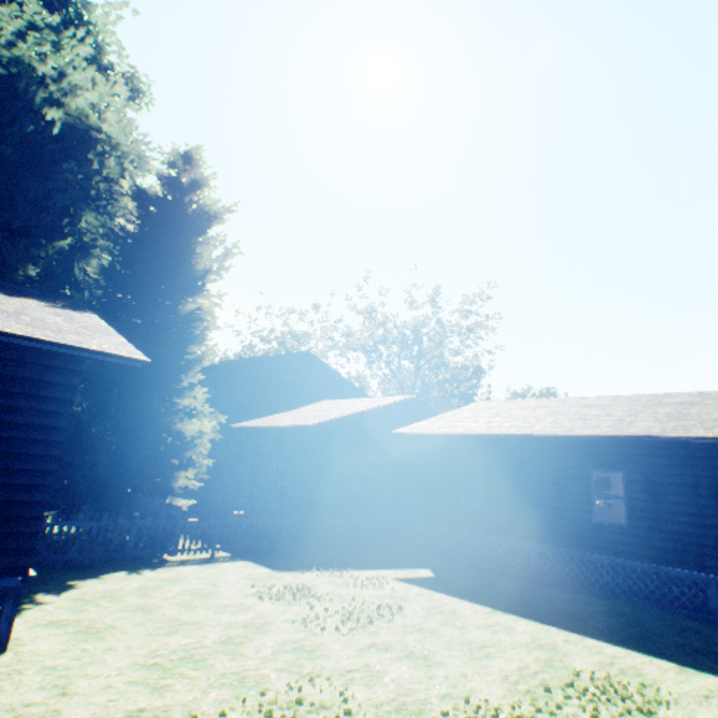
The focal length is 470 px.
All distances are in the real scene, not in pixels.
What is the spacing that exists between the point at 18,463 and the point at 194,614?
14.6ft

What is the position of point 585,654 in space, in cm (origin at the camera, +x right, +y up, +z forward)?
(432, -558, 876)

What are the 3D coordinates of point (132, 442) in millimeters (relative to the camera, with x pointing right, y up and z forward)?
(-7605, -2829, 17016)

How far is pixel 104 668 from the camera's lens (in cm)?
735

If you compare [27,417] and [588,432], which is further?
[588,432]

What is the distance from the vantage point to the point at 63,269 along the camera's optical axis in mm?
23866

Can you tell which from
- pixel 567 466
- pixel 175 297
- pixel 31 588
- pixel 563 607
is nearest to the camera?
pixel 31 588

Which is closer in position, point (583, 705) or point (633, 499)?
point (583, 705)

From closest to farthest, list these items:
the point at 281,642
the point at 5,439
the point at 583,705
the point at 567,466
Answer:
the point at 583,705 → the point at 5,439 → the point at 281,642 → the point at 567,466

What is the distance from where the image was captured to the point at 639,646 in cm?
929

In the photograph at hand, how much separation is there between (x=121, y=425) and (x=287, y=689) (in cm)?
1247

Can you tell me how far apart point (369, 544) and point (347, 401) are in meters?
8.64

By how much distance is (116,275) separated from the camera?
1858 cm

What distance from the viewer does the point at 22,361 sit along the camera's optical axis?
8069 millimetres

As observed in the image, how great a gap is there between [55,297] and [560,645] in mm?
13837

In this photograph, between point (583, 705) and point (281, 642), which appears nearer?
point (583, 705)

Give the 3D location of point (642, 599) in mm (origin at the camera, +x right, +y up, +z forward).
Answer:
(8231, -6954, 13145)

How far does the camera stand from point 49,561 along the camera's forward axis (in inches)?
533

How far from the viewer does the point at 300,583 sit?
1275cm

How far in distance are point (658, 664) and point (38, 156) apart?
86.6 feet

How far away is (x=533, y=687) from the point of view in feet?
23.8

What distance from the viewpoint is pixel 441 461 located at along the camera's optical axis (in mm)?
18735

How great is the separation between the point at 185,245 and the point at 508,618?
54.3 ft
